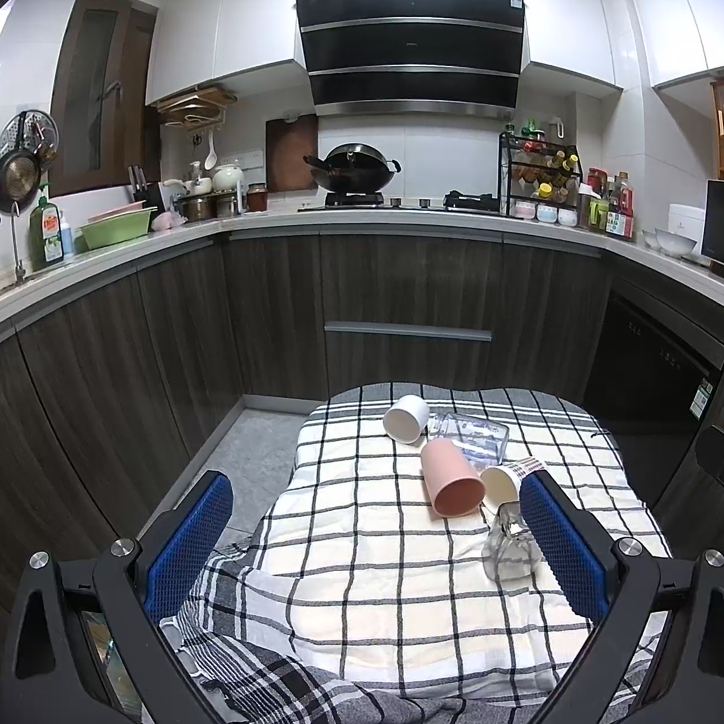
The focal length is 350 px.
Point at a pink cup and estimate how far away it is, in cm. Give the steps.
Position in the image: (454, 485)
Opposite edges: (425, 484), (473, 468)
Size in the image = sqrt((473 - 425)^2 + (484 - 468)^2) = 51 px
Actual size: about 6.6 cm
Depth = focal length * actual size / size in the image = 350 * 6.6 / 51 = 45.3 cm
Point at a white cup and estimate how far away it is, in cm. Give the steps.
Position in the image: (407, 418)
Opposite edges: (390, 436), (425, 402)
Size in the image = sqrt((425 - 390)^2 + (436 - 402)^2) = 49 px
Actual size: about 8.3 cm
Depth = focal length * actual size / size in the image = 350 * 8.3 / 49 = 59.3 cm
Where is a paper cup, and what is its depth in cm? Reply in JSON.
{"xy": [501, 479], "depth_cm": 43.1}
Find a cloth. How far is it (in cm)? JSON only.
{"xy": [359, 608], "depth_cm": 32.3}
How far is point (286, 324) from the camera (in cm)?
125.0
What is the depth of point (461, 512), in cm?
44.3
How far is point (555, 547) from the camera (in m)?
0.08
